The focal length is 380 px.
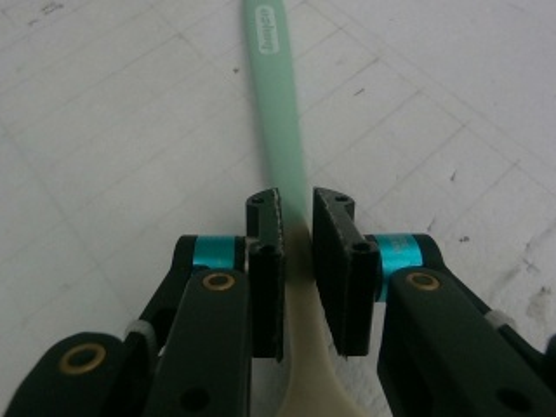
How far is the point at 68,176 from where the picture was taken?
4.60 inches

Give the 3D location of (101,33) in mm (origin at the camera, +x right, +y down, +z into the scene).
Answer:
(-68, -67, 141)

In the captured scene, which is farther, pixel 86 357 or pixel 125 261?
pixel 125 261

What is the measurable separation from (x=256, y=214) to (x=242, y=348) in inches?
1.53

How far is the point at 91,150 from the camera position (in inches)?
4.76

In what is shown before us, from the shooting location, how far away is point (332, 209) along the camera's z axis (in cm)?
8.5

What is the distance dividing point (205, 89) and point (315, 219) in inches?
2.70

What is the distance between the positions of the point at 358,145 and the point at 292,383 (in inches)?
2.98

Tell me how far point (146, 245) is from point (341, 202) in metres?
0.06

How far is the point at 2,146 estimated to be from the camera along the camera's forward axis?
0.12 meters

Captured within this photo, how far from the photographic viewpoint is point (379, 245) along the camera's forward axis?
7.7 cm

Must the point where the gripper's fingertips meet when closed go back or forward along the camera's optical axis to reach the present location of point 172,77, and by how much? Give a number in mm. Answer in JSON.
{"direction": "forward", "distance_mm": 21}

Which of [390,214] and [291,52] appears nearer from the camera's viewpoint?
[390,214]

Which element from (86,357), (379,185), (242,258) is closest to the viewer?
(86,357)

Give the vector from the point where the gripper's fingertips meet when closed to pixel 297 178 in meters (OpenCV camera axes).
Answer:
(0.004, -0.016, 0.005)

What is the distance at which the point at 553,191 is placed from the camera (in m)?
0.12

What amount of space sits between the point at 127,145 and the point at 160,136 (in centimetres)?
1.1

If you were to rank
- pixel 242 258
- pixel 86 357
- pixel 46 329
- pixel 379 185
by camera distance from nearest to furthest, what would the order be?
pixel 86 357
pixel 242 258
pixel 46 329
pixel 379 185

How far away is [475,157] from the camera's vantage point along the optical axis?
0.407ft

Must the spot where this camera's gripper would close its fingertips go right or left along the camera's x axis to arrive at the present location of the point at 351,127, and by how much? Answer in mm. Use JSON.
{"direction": "right", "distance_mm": 22}

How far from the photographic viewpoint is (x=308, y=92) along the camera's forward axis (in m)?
0.13

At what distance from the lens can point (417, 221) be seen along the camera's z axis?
115 mm

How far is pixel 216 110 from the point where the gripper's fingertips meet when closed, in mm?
49

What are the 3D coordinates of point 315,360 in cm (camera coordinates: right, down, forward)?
(0.8, 3.4, 8.4)

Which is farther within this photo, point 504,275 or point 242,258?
point 504,275

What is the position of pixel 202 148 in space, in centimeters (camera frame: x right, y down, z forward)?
(-2.5, -2.0, 12.2)
